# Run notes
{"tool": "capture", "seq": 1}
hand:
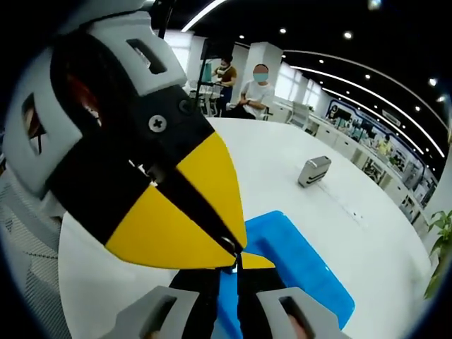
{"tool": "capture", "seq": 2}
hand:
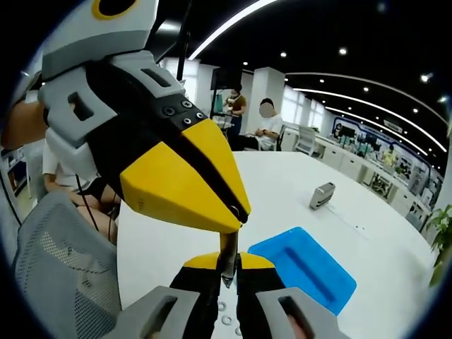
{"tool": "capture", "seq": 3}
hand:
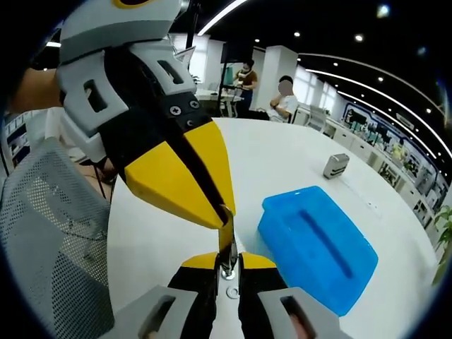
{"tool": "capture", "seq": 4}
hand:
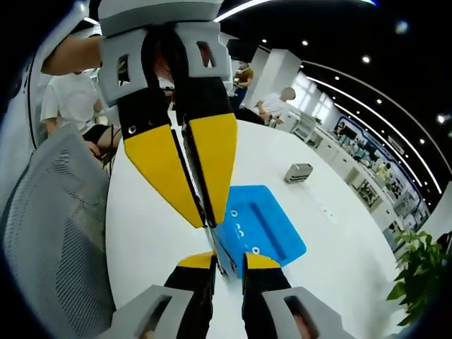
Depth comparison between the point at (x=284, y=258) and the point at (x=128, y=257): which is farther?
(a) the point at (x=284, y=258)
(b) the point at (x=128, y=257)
a
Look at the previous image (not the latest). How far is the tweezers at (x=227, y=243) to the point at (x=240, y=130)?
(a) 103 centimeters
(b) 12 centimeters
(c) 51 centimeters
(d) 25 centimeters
c
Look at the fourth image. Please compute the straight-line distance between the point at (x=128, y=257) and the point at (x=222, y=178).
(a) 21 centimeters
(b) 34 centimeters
a
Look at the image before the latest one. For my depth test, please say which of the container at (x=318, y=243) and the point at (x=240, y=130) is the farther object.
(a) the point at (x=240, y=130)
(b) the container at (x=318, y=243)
a
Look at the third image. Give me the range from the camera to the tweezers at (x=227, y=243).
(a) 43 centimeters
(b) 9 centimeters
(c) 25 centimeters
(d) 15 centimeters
b
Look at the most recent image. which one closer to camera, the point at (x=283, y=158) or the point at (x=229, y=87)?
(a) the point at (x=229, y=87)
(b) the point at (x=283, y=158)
a
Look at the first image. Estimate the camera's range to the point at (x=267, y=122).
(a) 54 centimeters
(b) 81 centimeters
b
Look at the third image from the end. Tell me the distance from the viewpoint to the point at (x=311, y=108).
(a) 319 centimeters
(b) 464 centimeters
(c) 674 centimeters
b
